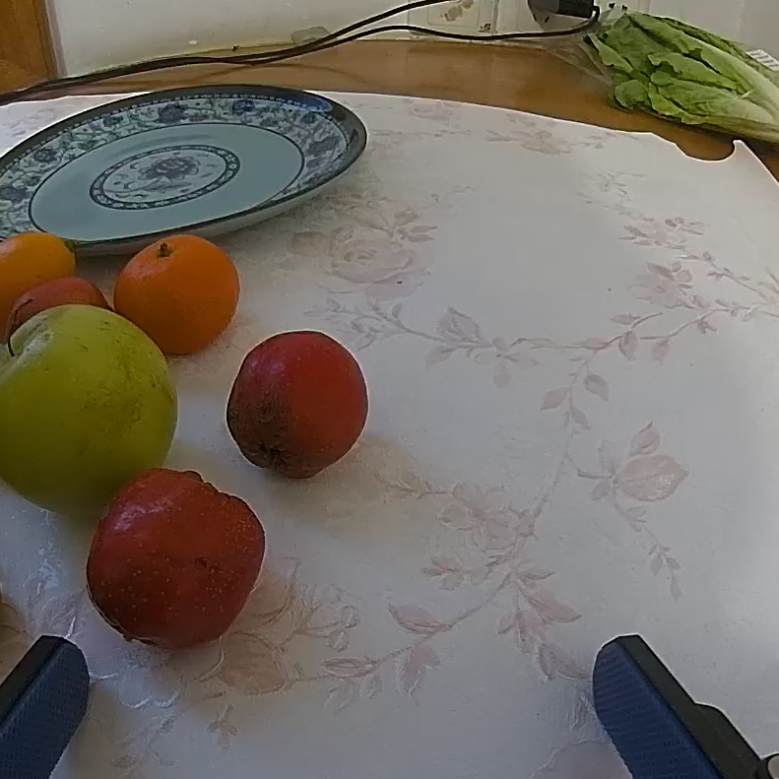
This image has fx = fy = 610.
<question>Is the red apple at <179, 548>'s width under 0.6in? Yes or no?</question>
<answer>No.</answer>
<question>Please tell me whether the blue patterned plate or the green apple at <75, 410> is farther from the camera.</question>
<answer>The blue patterned plate.</answer>
